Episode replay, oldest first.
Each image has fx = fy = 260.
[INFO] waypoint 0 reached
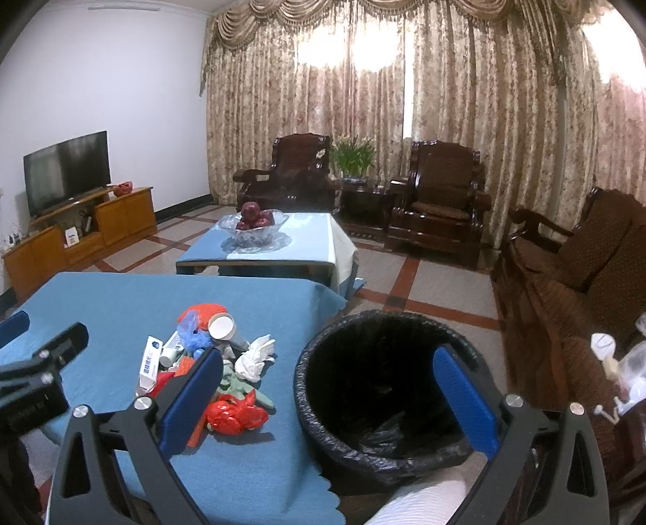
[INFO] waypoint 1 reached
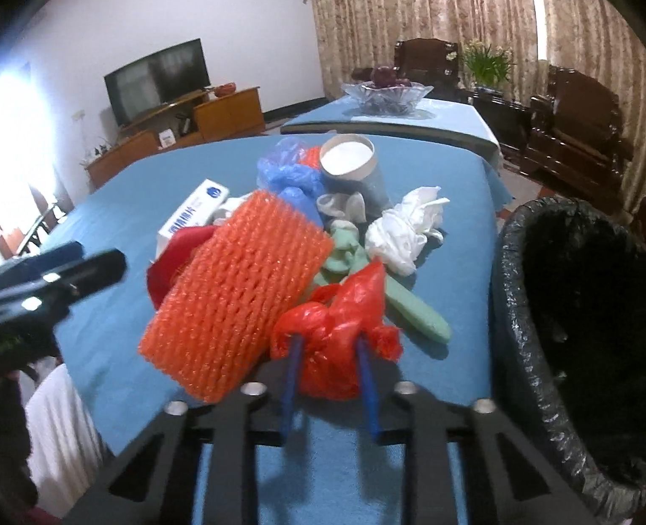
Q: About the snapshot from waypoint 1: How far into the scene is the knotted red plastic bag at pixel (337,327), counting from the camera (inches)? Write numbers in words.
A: Four inches
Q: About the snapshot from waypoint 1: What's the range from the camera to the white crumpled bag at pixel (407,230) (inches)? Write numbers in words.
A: Seven inches
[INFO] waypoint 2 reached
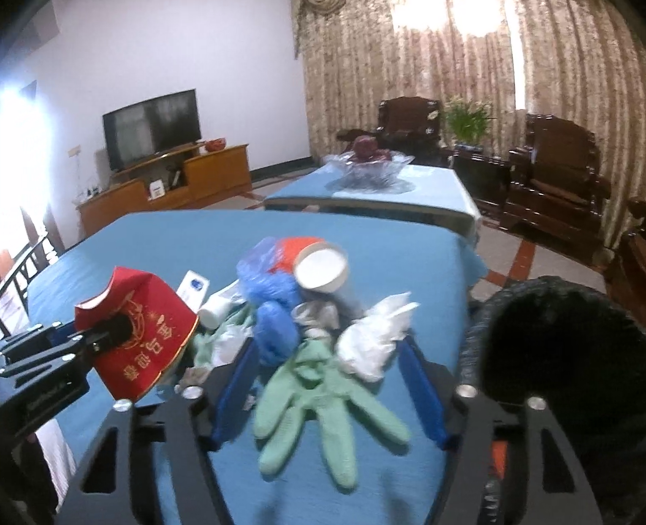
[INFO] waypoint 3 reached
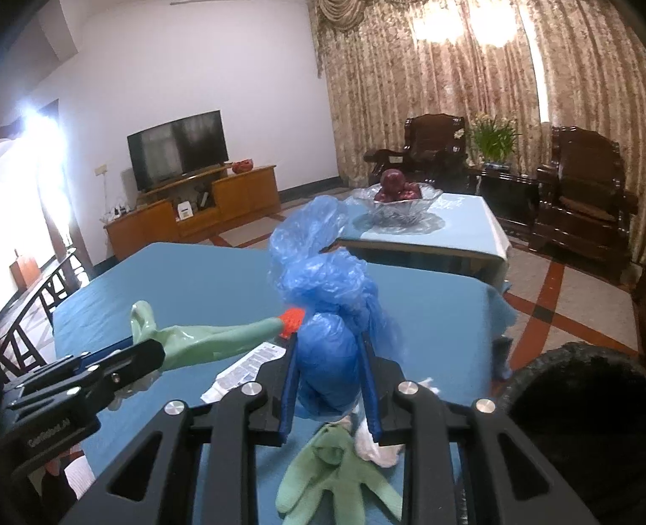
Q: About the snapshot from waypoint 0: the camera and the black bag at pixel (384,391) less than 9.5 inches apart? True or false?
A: False
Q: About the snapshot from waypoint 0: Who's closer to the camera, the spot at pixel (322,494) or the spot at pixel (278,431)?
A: The spot at pixel (322,494)
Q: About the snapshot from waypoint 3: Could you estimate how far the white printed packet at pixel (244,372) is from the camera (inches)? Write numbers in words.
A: Twelve inches
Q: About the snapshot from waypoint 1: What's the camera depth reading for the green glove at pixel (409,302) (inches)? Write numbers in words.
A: Six inches
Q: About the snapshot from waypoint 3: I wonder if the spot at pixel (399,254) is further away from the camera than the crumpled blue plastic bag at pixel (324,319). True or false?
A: True
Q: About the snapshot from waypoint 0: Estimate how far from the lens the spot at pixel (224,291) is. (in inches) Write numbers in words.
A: Twenty-six inches
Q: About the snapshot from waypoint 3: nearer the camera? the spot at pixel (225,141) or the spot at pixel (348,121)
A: The spot at pixel (225,141)
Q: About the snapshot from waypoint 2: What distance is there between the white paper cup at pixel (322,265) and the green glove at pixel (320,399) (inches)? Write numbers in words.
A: Five inches
